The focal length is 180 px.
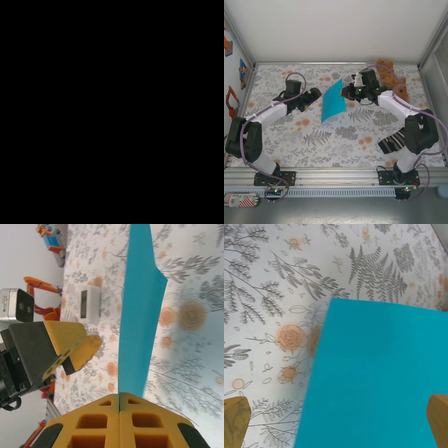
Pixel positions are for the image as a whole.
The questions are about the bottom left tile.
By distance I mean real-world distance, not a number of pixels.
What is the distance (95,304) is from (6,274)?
365 mm

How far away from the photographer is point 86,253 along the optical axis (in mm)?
495

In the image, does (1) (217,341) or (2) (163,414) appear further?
(1) (217,341)

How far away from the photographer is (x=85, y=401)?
48.8cm

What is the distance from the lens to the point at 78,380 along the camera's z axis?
521 millimetres

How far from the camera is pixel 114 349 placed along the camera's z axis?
387 millimetres

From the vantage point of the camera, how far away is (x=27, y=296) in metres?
0.254

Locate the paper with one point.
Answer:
(138,312)

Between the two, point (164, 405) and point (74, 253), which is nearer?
point (164, 405)

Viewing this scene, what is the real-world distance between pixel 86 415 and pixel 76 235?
584 mm

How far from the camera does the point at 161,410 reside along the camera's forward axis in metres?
0.072

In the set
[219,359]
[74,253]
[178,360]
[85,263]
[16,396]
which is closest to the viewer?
[16,396]

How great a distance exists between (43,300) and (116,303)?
1.286ft

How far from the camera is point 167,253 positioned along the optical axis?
0.277 m

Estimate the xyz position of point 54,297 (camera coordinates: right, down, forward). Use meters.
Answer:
(-0.212, -0.143, 0.690)

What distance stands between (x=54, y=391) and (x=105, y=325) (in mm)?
458

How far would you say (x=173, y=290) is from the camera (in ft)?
0.879

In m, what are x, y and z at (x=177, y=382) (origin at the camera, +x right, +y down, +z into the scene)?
(0.094, 0.067, 0.260)
